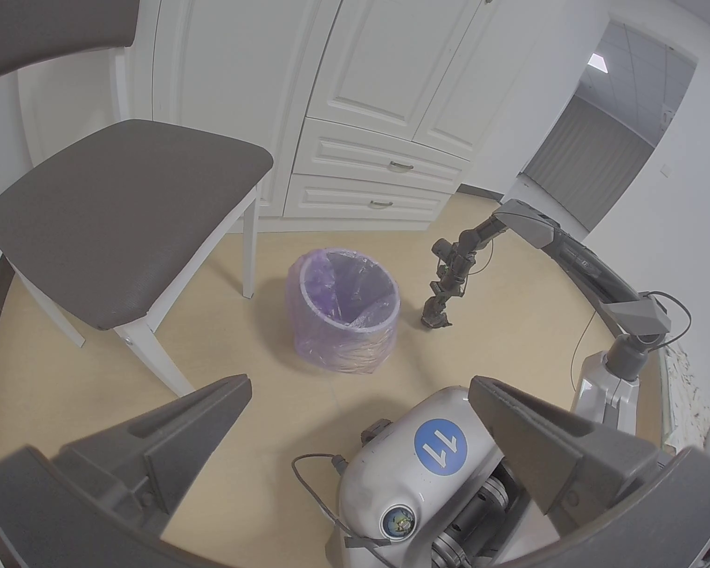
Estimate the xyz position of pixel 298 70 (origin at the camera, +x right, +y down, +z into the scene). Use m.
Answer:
(-0.144, -0.526, 0.457)

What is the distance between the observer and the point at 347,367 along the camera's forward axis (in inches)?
19.33

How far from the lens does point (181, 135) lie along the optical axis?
32.9 cm

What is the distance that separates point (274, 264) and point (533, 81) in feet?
7.365

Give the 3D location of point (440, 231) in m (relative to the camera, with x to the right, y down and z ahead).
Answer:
(0.505, -0.304, 1.359)

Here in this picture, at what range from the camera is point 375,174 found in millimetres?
832

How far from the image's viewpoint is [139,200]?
0.212 m

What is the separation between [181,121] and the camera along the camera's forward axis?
17.28 inches

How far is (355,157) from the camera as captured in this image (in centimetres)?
74.0

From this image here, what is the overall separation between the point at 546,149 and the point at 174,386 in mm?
6501

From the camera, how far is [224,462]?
1.348ft

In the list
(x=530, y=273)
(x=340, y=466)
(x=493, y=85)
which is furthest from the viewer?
(x=530, y=273)

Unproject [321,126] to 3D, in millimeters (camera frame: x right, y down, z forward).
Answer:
(-99, -454, 607)

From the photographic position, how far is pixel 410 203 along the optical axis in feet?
3.416

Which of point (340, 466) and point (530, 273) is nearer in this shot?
point (340, 466)

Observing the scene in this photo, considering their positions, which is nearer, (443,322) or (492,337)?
(443,322)

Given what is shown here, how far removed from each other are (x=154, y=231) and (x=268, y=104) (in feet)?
1.668

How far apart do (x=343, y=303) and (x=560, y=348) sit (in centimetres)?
127.7

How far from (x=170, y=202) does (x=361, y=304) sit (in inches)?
18.02

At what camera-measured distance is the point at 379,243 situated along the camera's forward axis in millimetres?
1068

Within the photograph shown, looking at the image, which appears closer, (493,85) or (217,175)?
(217,175)

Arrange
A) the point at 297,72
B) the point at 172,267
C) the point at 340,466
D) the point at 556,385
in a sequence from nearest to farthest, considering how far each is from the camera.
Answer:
the point at 172,267
the point at 340,466
the point at 297,72
the point at 556,385

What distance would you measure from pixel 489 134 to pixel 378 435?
117.1 cm
